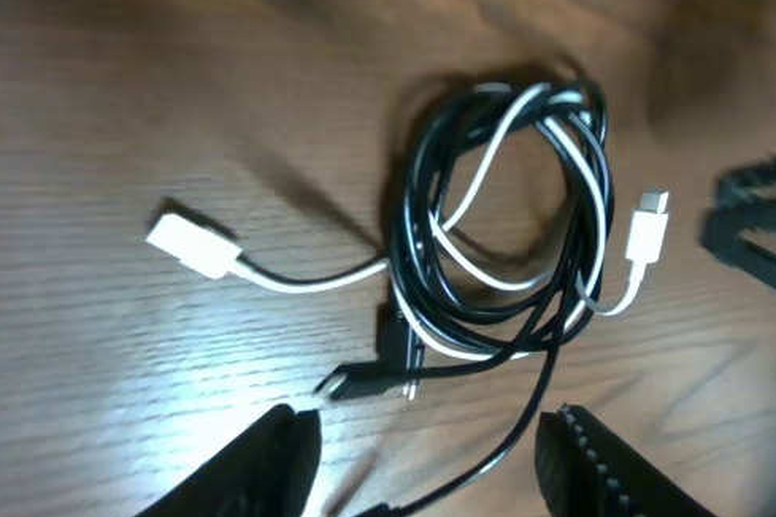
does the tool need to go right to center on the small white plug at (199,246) no
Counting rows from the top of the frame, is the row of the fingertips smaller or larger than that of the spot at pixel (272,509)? smaller
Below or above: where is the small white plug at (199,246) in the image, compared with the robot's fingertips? above
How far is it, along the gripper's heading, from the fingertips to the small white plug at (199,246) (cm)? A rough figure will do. 9
